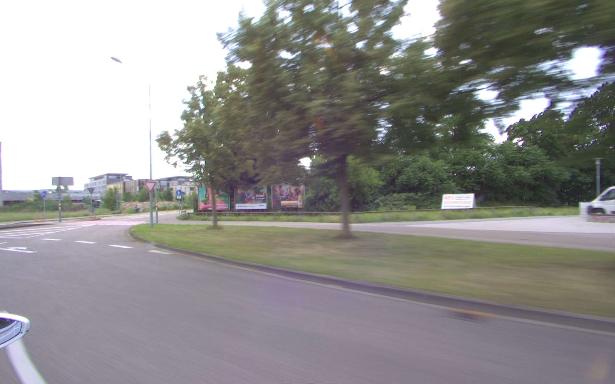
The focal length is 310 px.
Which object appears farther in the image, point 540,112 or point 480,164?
point 480,164

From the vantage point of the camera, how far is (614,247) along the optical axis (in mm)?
10240

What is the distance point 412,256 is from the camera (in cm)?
921

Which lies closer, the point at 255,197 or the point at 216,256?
the point at 216,256

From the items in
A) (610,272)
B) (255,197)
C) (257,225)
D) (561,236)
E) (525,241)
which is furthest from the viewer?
(255,197)

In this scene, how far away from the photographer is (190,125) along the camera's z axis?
54.4 ft

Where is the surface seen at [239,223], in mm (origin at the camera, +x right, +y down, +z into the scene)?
(-5122, 1844, 23628)

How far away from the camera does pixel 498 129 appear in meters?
9.63

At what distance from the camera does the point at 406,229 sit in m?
16.8

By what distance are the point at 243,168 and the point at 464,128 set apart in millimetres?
13743

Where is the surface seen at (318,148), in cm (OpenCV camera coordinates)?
(31, -145, 968)

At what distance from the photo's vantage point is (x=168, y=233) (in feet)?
50.0

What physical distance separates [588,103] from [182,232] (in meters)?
16.5

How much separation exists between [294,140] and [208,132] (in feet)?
30.6

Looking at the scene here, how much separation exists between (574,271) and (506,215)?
70.3 feet

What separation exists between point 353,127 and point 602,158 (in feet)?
19.1

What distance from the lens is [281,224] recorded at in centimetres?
2162

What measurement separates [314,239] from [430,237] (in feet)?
16.0

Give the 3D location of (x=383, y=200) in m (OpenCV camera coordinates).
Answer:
(8.40, 0.27, 34.78)

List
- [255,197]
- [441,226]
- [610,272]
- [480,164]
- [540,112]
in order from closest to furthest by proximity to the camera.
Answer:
[610,272] → [540,112] → [441,226] → [255,197] → [480,164]

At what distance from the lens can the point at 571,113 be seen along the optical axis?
8534 millimetres

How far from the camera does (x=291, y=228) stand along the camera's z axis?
1857 cm

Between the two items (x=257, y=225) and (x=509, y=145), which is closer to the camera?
(x=257, y=225)
